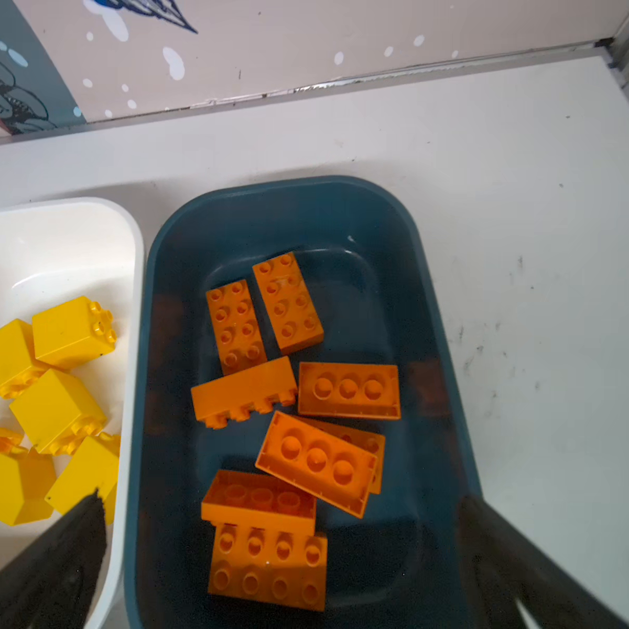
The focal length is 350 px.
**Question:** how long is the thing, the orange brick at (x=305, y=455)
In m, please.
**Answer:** 0.063

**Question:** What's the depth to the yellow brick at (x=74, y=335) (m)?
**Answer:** 0.238

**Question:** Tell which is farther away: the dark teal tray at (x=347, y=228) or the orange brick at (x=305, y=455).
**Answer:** dark teal tray

